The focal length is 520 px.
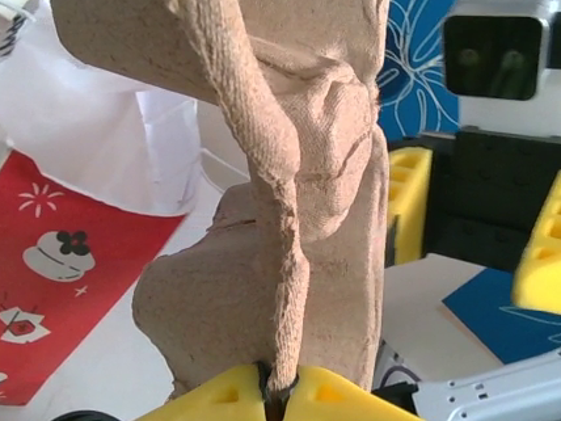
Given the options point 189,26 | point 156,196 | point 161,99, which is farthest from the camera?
point 161,99

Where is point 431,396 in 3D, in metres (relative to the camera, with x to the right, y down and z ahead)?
(0.153, 0.188, 0.524)

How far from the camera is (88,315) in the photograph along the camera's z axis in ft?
1.17

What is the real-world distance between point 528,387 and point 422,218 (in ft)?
1.12

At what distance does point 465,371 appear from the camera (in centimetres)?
84.5

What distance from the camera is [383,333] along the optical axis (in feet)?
2.90

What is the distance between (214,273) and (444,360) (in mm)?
828

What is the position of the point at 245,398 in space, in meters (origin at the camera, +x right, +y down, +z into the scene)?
(-0.005, 0.029, 0.079)

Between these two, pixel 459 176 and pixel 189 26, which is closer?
pixel 189 26

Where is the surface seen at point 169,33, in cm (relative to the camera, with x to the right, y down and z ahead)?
(-1.6, -2.6, 7.6)

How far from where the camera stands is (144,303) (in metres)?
0.13

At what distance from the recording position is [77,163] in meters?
0.30

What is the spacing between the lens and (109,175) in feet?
1.06

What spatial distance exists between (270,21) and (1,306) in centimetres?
29.6

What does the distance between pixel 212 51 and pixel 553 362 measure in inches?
21.18

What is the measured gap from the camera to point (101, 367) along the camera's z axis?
50.4 centimetres

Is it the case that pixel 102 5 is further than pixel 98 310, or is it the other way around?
pixel 98 310

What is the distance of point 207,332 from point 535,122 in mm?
202

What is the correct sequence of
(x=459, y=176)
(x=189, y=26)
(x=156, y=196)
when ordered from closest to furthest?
(x=189, y=26), (x=459, y=176), (x=156, y=196)

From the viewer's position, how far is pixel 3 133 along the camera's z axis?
0.855 ft

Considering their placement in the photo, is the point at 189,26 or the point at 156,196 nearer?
the point at 189,26

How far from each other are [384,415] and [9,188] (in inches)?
10.15

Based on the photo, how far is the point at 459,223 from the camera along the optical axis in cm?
26.2
